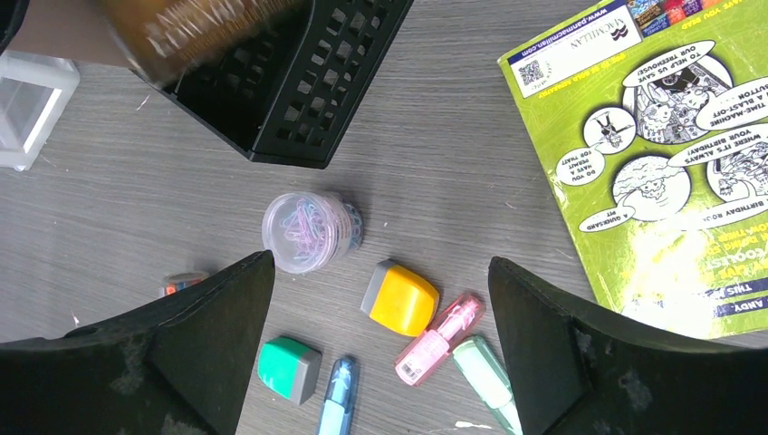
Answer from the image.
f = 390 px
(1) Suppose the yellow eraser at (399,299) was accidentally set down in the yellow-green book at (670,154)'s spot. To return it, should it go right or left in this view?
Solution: Left
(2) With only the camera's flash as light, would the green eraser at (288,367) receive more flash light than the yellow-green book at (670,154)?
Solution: No
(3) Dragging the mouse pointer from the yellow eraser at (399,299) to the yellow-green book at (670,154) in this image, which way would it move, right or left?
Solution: Right
